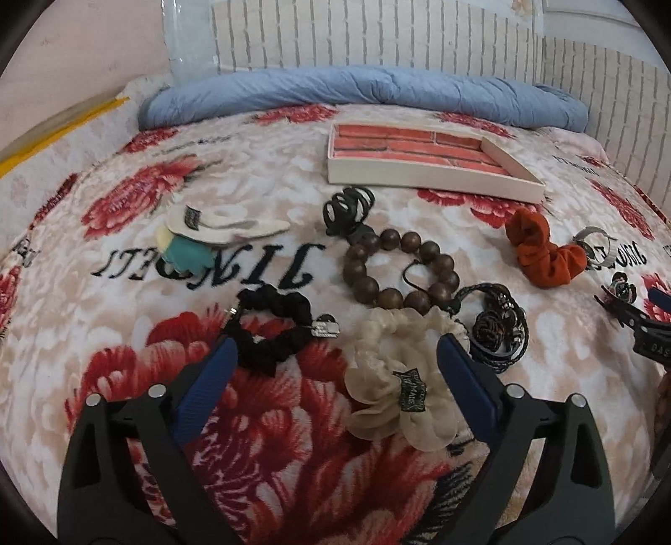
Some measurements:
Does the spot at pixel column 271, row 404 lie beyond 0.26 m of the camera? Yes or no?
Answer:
No
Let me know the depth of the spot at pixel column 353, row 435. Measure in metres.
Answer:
The camera is 0.112 m from the spot at pixel column 353, row 435.
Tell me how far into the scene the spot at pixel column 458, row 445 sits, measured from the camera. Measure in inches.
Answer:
Maybe 4.1 in.
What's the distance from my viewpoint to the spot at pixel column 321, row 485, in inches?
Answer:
Looks like 3.6 in.
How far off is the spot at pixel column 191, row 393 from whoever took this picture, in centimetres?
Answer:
6.9 cm.
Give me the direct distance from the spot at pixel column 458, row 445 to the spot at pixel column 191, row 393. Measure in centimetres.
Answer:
Somewhere around 13.0 cm.
